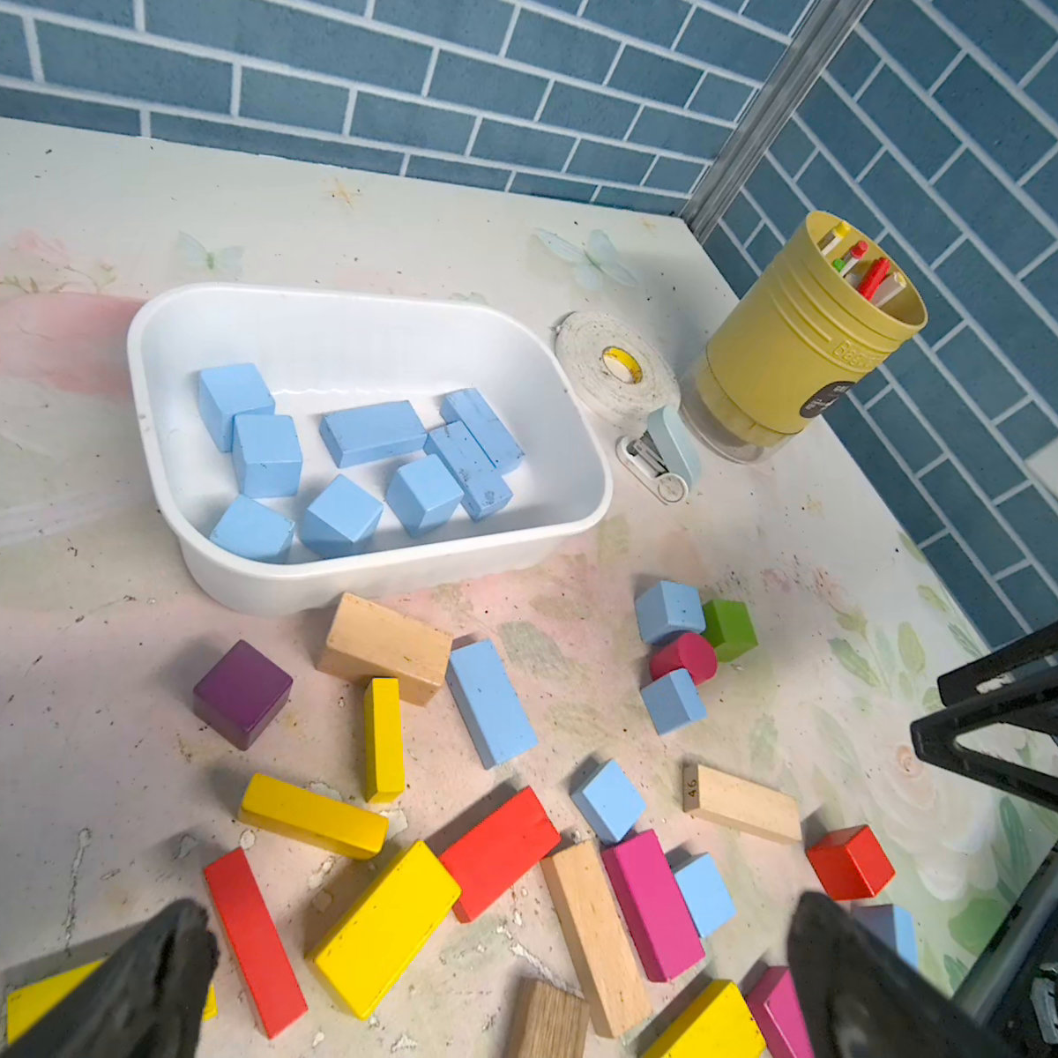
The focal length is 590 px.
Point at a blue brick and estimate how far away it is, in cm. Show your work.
Position in the image: (289, 100)
Edge pixels: (240, 90), (345, 112)
Apparent size = √((345 − 240)² + (112 − 90)²) = 107 px
Actual size ≈ 8.1 cm
Distance from the camera = focal length × actual size / apparent size = 590 × 8.1 / 107 = 44.7 cm
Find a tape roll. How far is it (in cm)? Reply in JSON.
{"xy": [618, 372], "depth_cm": 52.1}
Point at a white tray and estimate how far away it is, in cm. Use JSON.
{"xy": [342, 350], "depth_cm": 35.8}
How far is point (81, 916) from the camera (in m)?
0.22
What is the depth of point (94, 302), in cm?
34.5
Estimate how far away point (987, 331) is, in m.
0.59
